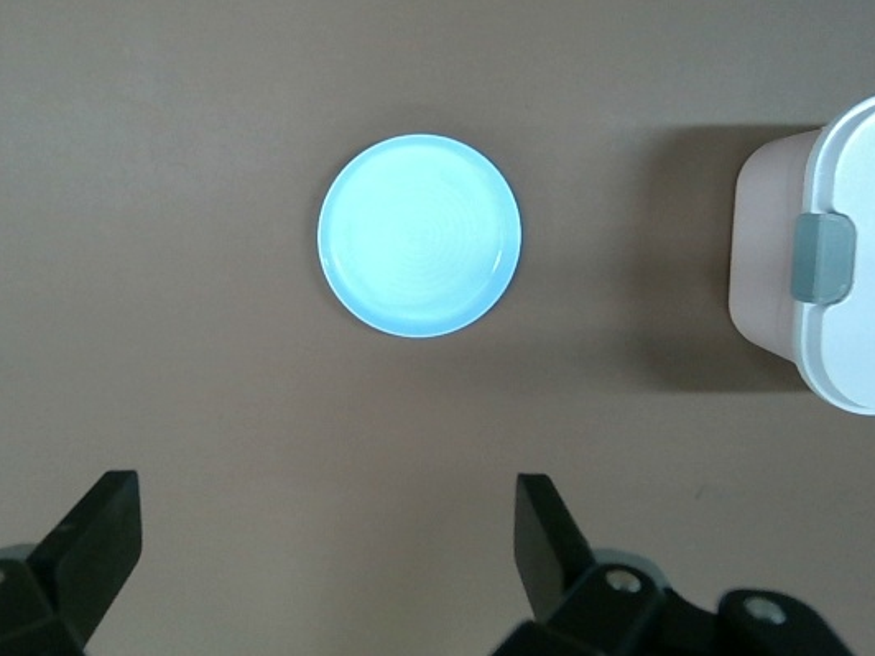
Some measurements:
[request] Find the real distance, not the image one, between the blue plate at [420, 234] and the white box at [839, 278]. (Unit: millimetres) No need to be exact.
[reply] 325 millimeters
[request] Do you think the blue plate or the white box is closer to the camera?
[reply] The white box
[request] Verify: width of the blue plate > 430 millimeters? (Y/N)
[reply] N
